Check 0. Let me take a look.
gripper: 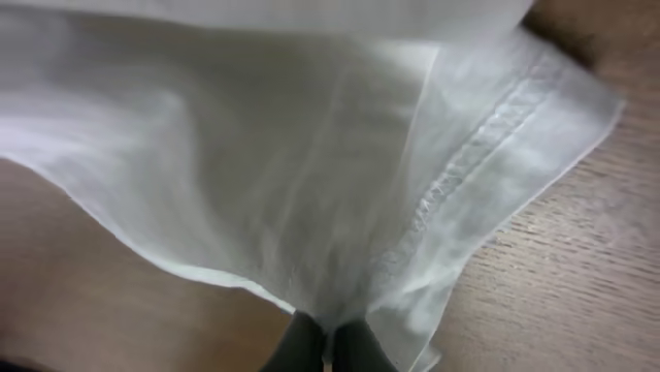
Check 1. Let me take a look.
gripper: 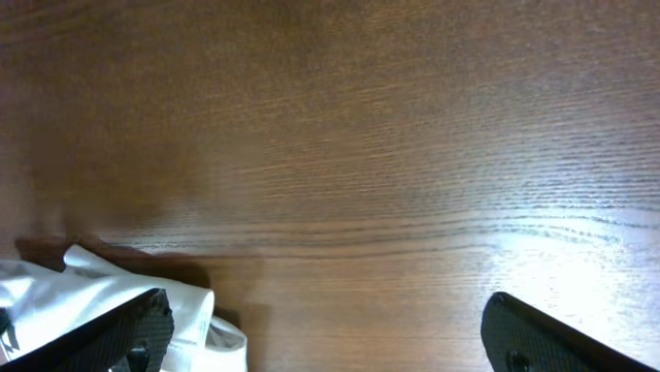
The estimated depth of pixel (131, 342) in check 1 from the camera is 3.0 inches.
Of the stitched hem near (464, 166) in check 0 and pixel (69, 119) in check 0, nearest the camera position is the stitched hem near (464, 166) in check 0.
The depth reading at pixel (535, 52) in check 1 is 6.2 inches.
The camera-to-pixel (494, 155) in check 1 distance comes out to 7.1 inches.
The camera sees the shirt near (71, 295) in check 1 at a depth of 9.7 inches.
